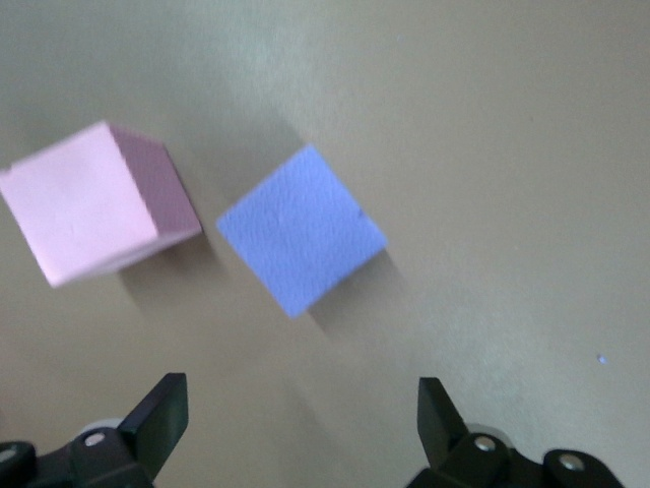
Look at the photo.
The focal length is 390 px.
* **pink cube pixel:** (x=96, y=198)
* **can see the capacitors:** Nope
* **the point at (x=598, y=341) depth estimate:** 24.5 cm
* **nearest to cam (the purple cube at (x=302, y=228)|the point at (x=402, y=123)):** The purple cube at (x=302, y=228)
